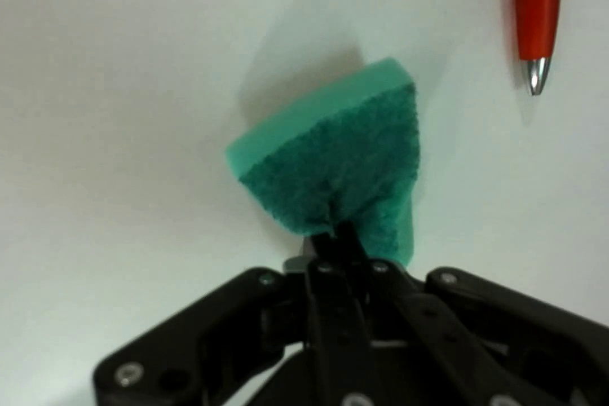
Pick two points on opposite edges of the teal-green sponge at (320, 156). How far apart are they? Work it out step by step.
True span ≈ 6.9 cm
Opposite edges: (227, 149), (419, 164)
Span in the image = √((419 − 227)² + (164 − 149)²) = 193 px
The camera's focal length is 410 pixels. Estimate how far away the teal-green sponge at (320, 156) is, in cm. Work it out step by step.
Depth = focal length × true span ÷ span in the image = 410 × 6.9 ÷ 193 = 14.7 cm
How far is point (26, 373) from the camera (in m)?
0.18
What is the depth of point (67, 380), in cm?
19.2
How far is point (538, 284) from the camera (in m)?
0.22
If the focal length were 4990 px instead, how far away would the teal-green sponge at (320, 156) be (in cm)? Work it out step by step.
Depth = focal length × true span ÷ span in the image = 4990 × 6.9 ÷ 193 = 178.4 cm
